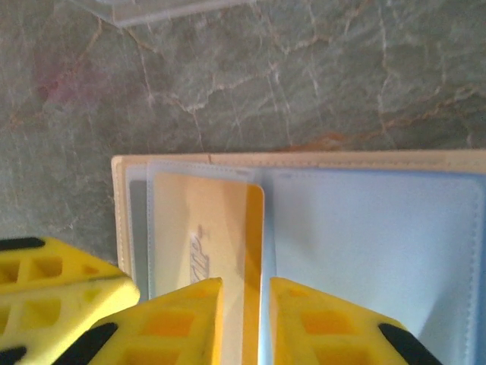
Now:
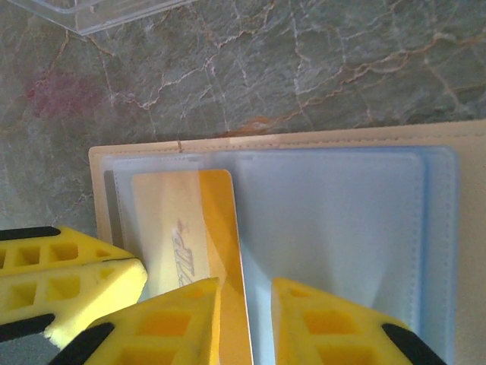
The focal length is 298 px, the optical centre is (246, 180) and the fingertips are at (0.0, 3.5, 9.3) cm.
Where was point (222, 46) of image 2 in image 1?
[290, 52]
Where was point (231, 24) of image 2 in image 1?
[303, 29]
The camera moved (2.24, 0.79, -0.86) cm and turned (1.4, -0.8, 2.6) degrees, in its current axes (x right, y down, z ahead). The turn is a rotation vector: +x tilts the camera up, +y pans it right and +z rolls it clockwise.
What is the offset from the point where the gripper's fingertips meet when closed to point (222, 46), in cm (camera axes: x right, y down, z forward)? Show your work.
Match in image 1: (290, 52)
Lens distortion: small
Without the rotation = (290, 52) rotated by (-1.4, 0.8, -2.6) degrees = (288, 58)
Parallax in x = 288 - 222 = 66 px
Pixels from centre = 288 - 246 = 42 px
Depth = (focal length · move right - pixels from centre · move ahead) / parallax = (298 · 2.24 - 42 · (-0.86)) / 66 = (667.52 - (-36.12)) / 66 = 703.64 / 66 = 10.7 cm
Right of the camera = (x - centre x) · depth / focal length = (222 - 246) · 10.7 / 298 = -0.9 cm
Down from the camera = (y - centre y) · depth / focal length = (46 - 180) · 10.7 / 298 = -4.8 cm
Offset = (right, down, depth) - fingertips = (-0.9, -4.8, 10.7) - (0.0, 3.5, 9.3) = (-0.9, -8.3, 1.4) cm
Would the fingertips close on that exact spot? no
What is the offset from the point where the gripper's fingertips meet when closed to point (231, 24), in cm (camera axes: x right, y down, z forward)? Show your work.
Match in image 1: (303, 29)
Lens distortion: small
Without the rotation = (303, 29) rotated by (-1.4, 0.8, -2.6) degrees = (300, 35)
Parallax in x = 300 - 231 = 69 px
Pixels from centre = 300 - 246 = 54 px
Depth = (focal length · move right - pixels from centre · move ahead) / parallax = (298 · 2.24 - 54 · (-0.86)) / 69 = (667.52 - (-46.44)) / 69 = 713.96 / 69 = 10.3 cm
Right of the camera = (x - centre x) · depth / focal length = (231 - 246) · 10.3 / 298 = -0.5 cm
Down from the camera = (y - centre y) · depth / focal length = (24 - 180) · 10.3 / 298 = -5.4 cm
Offset = (right, down, depth) - fingertips = (-0.5, -5.4, 10.3) - (0.0, 3.5, 9.3) = (-0.5, -8.9, 1.0) cm
Would the fingertips close on that exact spot? no
